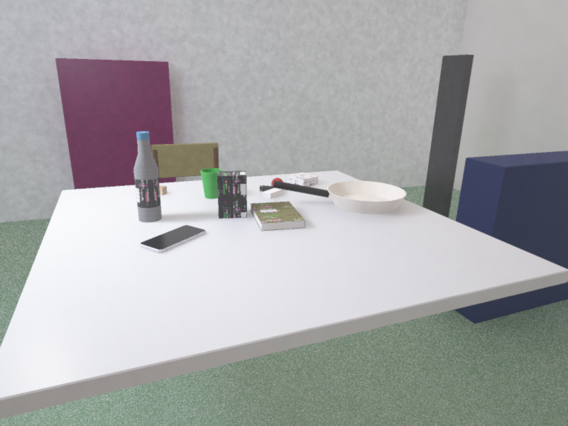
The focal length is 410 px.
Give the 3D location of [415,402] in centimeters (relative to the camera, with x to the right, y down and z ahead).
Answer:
(54.6, 78.5, 169.5)

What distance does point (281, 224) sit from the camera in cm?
104.1

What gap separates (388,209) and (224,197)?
46.8cm

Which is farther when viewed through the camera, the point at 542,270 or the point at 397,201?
the point at 397,201

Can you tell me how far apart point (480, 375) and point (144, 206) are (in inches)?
65.53

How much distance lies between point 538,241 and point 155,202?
2093 millimetres

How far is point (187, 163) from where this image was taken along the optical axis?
2.64 meters

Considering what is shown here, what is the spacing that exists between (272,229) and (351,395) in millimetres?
1047

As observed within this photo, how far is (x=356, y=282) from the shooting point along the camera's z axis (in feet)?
2.56

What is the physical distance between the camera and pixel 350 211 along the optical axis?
1195 mm

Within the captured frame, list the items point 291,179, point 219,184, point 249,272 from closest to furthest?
point 249,272
point 219,184
point 291,179

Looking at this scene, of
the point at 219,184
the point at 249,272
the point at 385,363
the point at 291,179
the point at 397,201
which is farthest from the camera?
the point at 385,363

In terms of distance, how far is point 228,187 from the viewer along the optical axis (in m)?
1.09

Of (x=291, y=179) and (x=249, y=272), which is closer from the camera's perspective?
(x=249, y=272)

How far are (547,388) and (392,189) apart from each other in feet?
4.12

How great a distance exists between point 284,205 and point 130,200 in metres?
0.48

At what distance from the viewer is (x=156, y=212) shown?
42.40 inches

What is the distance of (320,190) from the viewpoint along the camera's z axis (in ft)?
4.05

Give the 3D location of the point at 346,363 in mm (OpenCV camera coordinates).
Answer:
(291, 706, 1913)

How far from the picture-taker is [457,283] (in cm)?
78.6

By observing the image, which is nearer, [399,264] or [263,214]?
[399,264]

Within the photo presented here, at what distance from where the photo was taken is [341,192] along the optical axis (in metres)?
1.33

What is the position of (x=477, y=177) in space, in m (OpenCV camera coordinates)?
(1.006, -0.186, 2.124)
